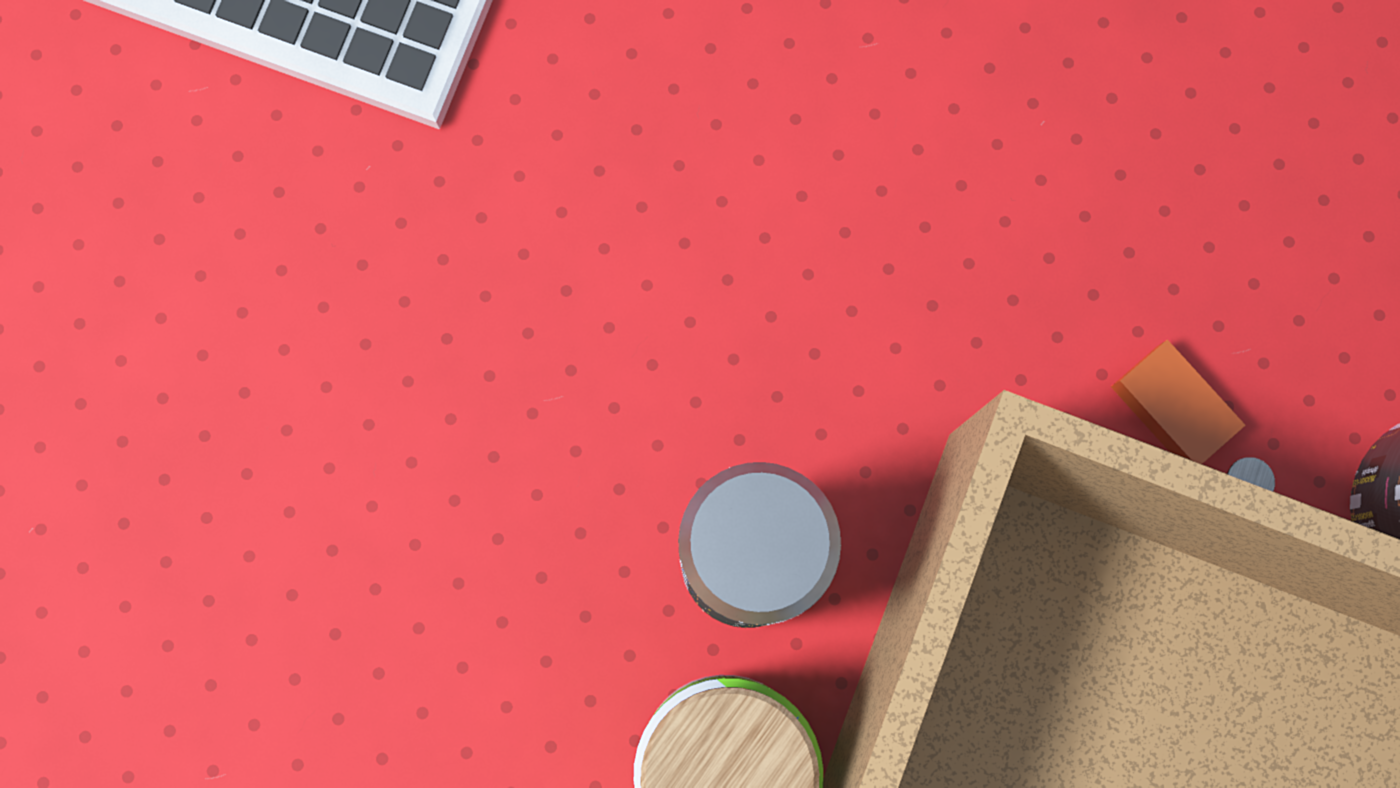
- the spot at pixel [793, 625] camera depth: 660 mm.
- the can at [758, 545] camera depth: 531 mm.
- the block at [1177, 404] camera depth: 658 mm.
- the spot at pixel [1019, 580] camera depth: 660 mm.
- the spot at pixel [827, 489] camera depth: 668 mm.
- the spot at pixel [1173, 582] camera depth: 660 mm.
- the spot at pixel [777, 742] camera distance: 554 mm.
